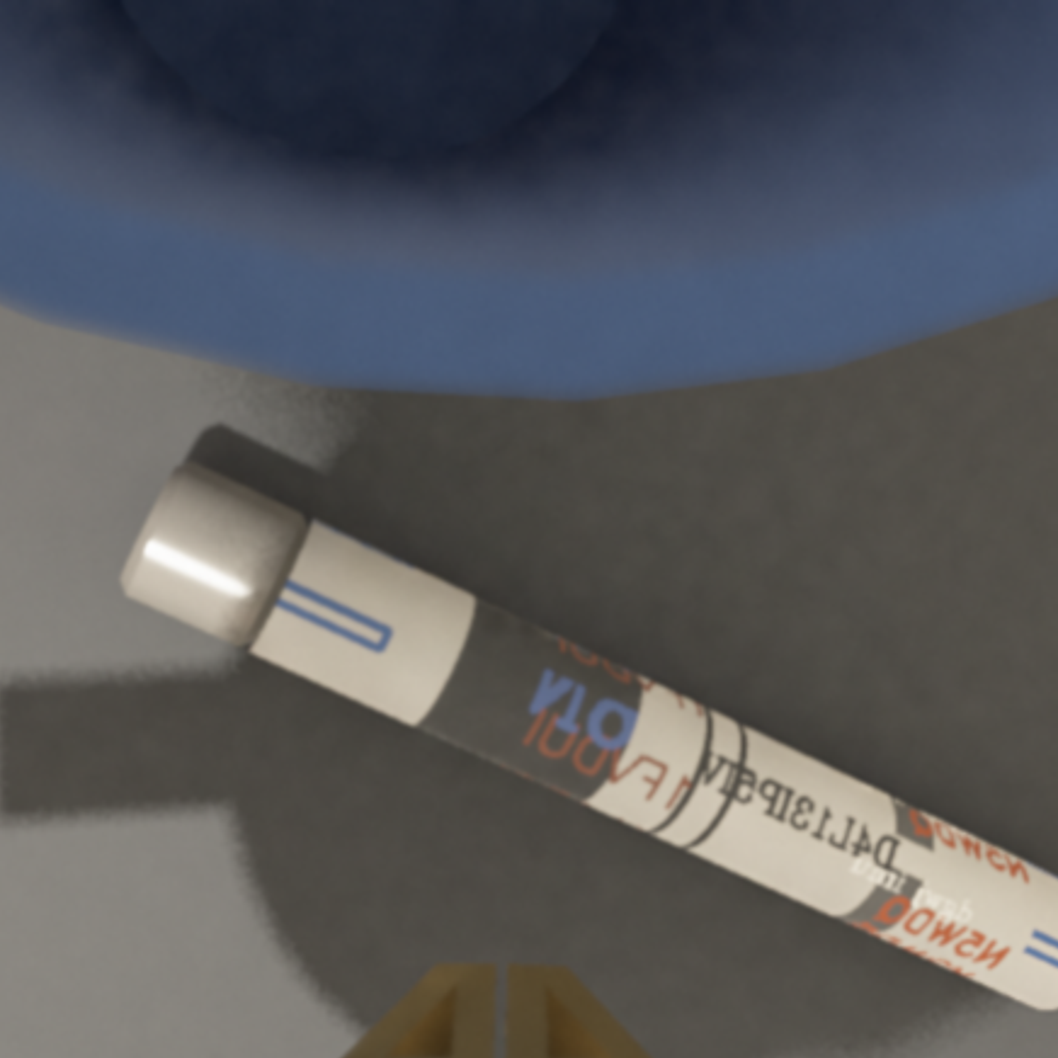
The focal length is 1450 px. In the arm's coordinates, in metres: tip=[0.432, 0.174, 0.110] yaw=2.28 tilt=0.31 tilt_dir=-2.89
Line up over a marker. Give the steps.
Marker: pixel (639, 753)
Going straight down, the gripper lands at: (455, 865)
Offset right in the picture ≈ 0.016 m
Offset up in the picture ≈ 0.015 m
Picture right, in the arm's axes = (cos(yaw), sin(yaw)) = (cos(2.28), sin(2.28)) = (-0.651, 0.759)
Picture up, in the arm's axes = (-sin(yaw), cos(yaw)) = (-0.759, -0.651)
Move = offset right × picture right + offset up × picture up = 0.016 × (-0.651, 0.759) + 0.015 × (-0.759, -0.651) = (-0.022, 0.002) m
Goal = tip + move = (0.432, 0.174) + (-0.022, 0.002) = (0.410, 0.176) m
Length of the move = √((-0.022)² + 0.002²) = 0.022 m
Lined up already (within 0.02 m)? 0.022 ≥ 0.02, so no
